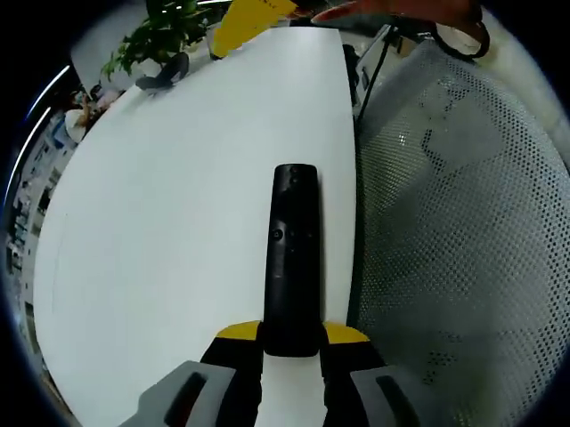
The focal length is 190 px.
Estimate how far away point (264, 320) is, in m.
0.111
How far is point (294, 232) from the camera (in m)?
0.127
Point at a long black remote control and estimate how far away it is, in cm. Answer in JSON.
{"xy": [291, 326], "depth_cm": 10.6}
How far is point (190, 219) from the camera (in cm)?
15.8
